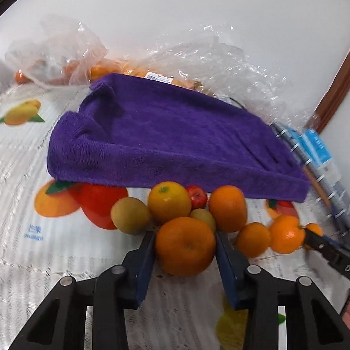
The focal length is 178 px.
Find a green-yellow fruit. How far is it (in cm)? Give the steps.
Pixel: (130, 215)
Edges: (122, 198), (140, 234)
Apparent size = √((140 - 122)² + (234 - 198)²) = 40 px
Real size ≈ 2.8 cm
Distance = focal length · real size / apparent size = 178 · 2.8 / 40 = 12.5 cm
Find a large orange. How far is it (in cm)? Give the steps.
Pixel: (185, 245)
Edges: (154, 247), (215, 247)
Apparent size = 215 - 154 = 61 px
Real size ≈ 3.6 cm
Distance = focal length · real size / apparent size = 178 · 3.6 / 61 = 10.5 cm
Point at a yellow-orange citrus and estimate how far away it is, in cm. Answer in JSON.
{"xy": [169, 202], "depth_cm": 12.3}
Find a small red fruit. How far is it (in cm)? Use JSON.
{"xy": [196, 196], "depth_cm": 15.0}
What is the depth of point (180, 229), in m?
0.101
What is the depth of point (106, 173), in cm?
13.0
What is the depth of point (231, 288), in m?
0.069
